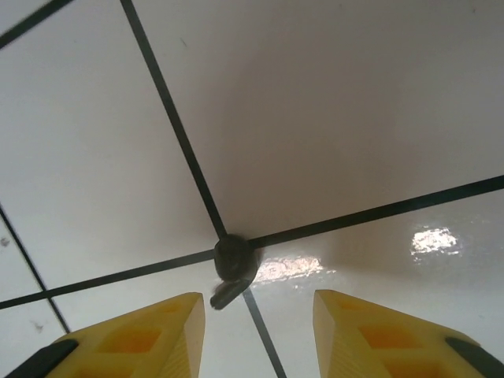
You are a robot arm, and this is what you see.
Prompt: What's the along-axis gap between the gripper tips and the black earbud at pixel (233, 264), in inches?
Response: It's 0.6 in.

